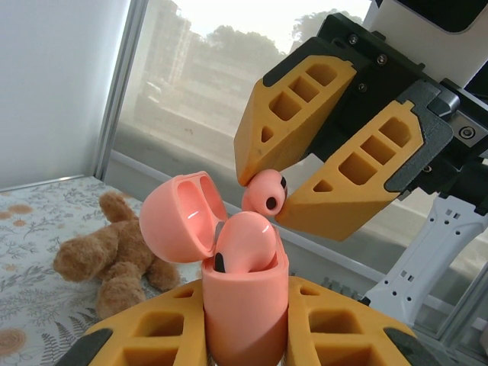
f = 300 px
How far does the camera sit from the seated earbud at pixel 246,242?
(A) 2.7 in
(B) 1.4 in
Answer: A
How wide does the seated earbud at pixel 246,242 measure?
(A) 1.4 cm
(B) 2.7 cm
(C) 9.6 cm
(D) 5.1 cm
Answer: A
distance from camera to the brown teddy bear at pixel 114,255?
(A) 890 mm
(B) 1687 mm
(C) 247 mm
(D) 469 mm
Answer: D
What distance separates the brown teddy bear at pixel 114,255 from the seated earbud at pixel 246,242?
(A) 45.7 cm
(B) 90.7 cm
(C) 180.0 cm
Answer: A
